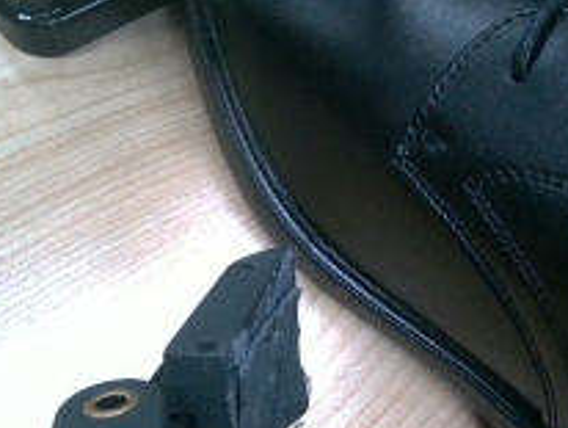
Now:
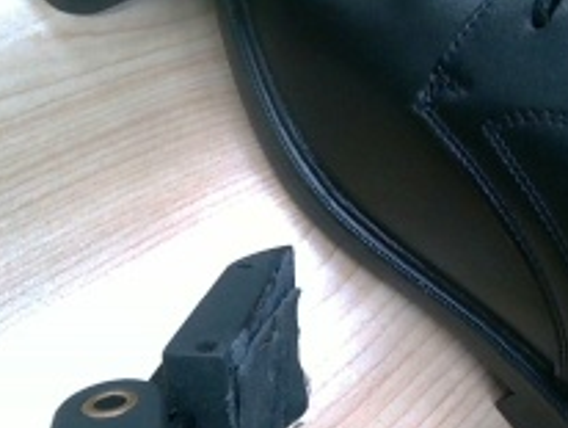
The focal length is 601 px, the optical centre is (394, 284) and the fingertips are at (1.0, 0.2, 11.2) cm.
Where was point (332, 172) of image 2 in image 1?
[312, 219]
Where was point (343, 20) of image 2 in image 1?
[319, 65]
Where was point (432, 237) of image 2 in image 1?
[416, 286]
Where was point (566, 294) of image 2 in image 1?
[552, 352]
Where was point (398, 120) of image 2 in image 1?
[378, 172]
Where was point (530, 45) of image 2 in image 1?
[510, 99]
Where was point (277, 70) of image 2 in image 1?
[252, 112]
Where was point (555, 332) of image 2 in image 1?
[542, 387]
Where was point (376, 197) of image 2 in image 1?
[358, 244]
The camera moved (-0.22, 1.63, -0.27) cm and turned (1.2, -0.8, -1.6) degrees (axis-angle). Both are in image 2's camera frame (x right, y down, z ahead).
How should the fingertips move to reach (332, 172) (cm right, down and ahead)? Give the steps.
Match in image 1: (312, 219)
Lens distortion: small
With the camera's turn undone = (312, 219) rotated by (-1.2, 0.8, 1.6) degrees = (322, 230)
Shift in y = 230 - 172 = 58 px
Pixels from centre = 230 - 284 = -54 px
Depth = (focal length * move down - pixels from centre * move ahead) / shift = (601 * 1.63 - (-54) * (-0.27)) / 58 = (979.63 - 14.58) / 58 = 965.05 / 58 = 16.6 cm
Right of the camera = (x - centre x) * depth / focal length = (332 - 394) * 16.6 / 601 = -1.7 cm
Down from the camera = (y - centre y) * depth / focal length = (172 - 284) * 16.6 / 601 = -3.1 cm
From the fingertips = (right, down, depth) - fingertips = (-1.7, -3.1, 16.6) - (1.0, 0.2, 11.2) = (-2.7, -3.3, 5.4) cm
Would closing now pinch that exact spot? no
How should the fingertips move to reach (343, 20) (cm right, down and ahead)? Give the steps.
Match in image 1: (319, 65)
Lens distortion: small
With the camera's turn undone = (319, 65) rotated by (-1.2, 0.8, 1.6) degrees = (334, 78)
Shift in y = 78 - 20 = 58 px
Pixels from centre = 78 - 284 = -206 px
Depth = (focal length * move down - pixels from centre * move ahead) / shift = (601 * 1.63 - (-206) * (-0.27)) / 58 = (979.63 - 55.62) / 58 = 924.01 / 58 = 15.9 cm
Right of the camera = (x - centre x) * depth / focal length = (343 - 394) * 15.9 / 601 = -1.3 cm
Down from the camera = (y - centre y) * depth / focal length = (20 - 284) * 15.9 / 601 = -7.0 cm
From the fingertips = (right, down, depth) - fingertips = (-1.3, -7.0, 15.9) - (1.0, 0.2, 11.2) = (-2.3, -7.2, 4.7) cm
Would closing now pinch that exact spot? no
